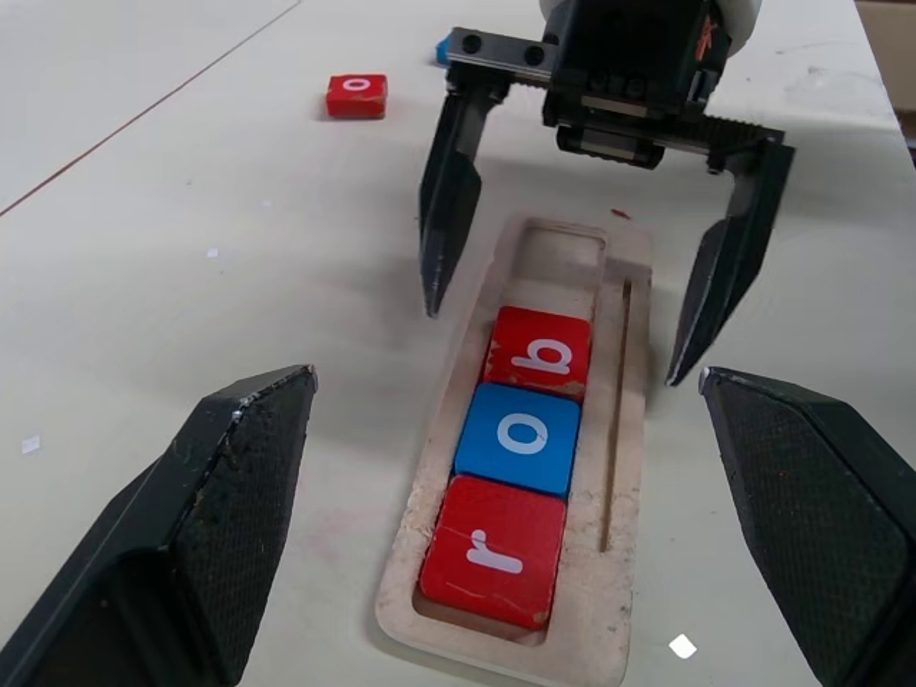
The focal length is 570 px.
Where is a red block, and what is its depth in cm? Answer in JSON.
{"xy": [494, 550], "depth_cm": 13.5}
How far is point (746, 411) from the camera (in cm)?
8.8
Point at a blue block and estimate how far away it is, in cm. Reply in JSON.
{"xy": [520, 432], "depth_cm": 15.7}
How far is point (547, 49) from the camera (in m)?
0.164
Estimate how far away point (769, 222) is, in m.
0.153
